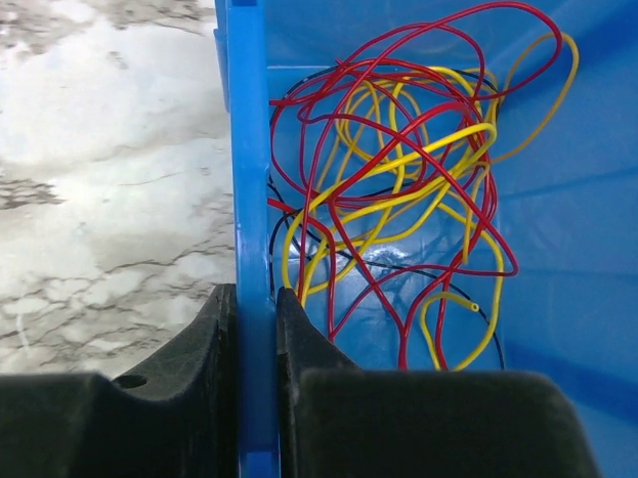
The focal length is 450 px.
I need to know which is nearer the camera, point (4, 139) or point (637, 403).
Point (637, 403).

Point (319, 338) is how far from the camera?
96 mm.

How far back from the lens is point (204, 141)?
241 mm.

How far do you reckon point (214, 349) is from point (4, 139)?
215 mm.

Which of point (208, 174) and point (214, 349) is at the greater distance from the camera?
Point (208, 174).

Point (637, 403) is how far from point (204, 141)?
223 mm.

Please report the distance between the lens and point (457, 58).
234 mm.

